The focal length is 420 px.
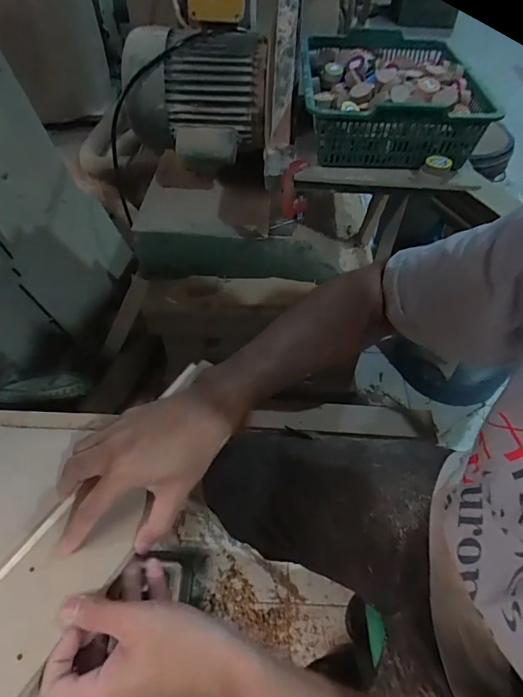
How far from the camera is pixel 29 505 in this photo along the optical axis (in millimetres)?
366

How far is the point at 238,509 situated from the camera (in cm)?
54.6

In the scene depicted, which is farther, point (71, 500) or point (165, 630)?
point (71, 500)

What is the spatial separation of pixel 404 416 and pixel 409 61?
62.8cm

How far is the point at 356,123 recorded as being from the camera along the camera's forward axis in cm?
50.5

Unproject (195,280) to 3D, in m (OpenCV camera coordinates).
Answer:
(-0.124, -0.128, 0.798)

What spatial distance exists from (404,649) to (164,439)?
0.326 metres

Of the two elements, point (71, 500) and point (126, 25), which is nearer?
point (71, 500)

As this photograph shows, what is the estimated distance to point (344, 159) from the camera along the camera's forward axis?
1.803 ft

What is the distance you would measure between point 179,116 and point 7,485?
0.583 m

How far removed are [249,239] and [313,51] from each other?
0.297 m

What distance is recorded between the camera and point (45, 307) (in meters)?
1.029

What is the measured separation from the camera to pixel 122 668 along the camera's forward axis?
0.268 metres

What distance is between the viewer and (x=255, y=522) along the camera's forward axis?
0.547 m

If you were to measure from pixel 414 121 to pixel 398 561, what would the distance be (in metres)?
0.496

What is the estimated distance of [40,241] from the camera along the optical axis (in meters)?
1.035

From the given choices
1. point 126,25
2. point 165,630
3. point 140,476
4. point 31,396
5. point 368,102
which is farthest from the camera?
point 126,25

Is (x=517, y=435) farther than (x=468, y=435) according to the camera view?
No

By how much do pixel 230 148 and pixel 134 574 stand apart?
24.45 inches

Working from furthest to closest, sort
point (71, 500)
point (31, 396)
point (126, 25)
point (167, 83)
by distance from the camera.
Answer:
point (126, 25)
point (31, 396)
point (167, 83)
point (71, 500)

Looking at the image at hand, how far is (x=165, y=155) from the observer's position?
86.4cm

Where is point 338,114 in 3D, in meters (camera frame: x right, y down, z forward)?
(0.091, -0.277, 0.500)

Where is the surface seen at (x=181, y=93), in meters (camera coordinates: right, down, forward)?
(-0.124, -0.396, 0.657)
